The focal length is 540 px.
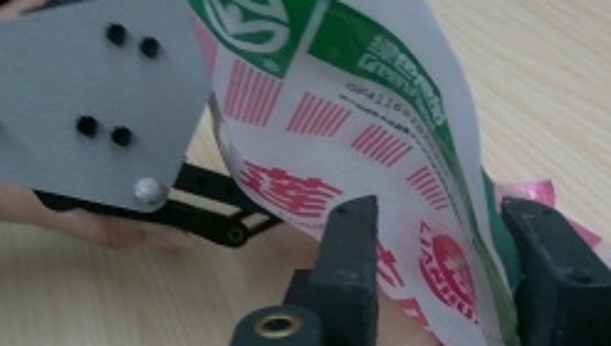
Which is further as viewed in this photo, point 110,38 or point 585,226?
point 585,226

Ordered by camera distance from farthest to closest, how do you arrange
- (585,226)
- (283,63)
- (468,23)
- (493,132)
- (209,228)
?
(468,23)
(493,132)
(585,226)
(209,228)
(283,63)

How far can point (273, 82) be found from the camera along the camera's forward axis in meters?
0.114

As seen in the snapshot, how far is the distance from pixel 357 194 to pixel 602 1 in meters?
0.391

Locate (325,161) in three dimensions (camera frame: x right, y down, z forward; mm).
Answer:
(5, -2, 115)

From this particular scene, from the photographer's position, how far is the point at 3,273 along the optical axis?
0.304 m

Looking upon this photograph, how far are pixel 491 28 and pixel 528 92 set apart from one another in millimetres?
80

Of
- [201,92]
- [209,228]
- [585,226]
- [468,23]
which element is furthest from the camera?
[468,23]

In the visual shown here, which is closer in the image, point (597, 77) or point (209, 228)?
point (209, 228)

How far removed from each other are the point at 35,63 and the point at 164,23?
2.7 cm

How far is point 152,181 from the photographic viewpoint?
129 mm

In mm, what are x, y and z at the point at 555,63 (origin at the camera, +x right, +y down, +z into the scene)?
(174, -77, 357)

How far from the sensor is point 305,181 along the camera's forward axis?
13.1 cm

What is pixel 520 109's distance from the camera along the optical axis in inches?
12.99

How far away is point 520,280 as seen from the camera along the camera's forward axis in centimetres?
8.3

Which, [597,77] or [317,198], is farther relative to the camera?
[597,77]

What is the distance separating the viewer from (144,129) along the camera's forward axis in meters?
0.128

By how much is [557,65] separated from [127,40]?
0.317 metres

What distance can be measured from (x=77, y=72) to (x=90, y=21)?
11 mm

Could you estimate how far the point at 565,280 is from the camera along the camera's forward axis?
0.225ft

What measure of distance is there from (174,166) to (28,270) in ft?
0.694

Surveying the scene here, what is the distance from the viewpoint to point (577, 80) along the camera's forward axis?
34.2 cm

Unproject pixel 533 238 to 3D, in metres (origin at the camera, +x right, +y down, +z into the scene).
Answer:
(0.036, 0.010, 0.081)
